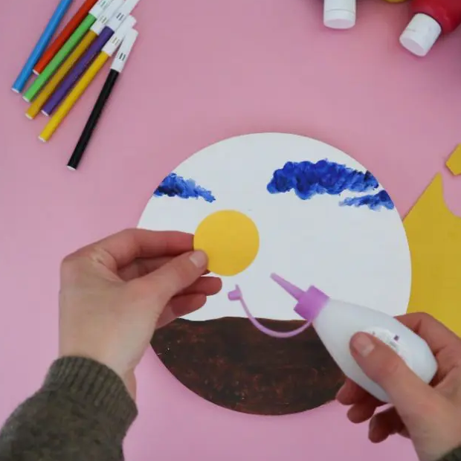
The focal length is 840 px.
the purple marker located at column 91, row 53 z distance from camera: 78 cm
the yellow marker located at column 86, row 79 estimated length: 14 cm
the white glue bottle located at column 346, row 327 measured length: 15 cm
the black marker located at column 103, row 98 longest visible dimension: 14 cm
the yellow marker located at column 86, row 79_width: 1 cm
depth at the yellow marker located at column 86, row 79: 78 cm
the white glue bottle located at column 346, row 327 width (real): 5 cm
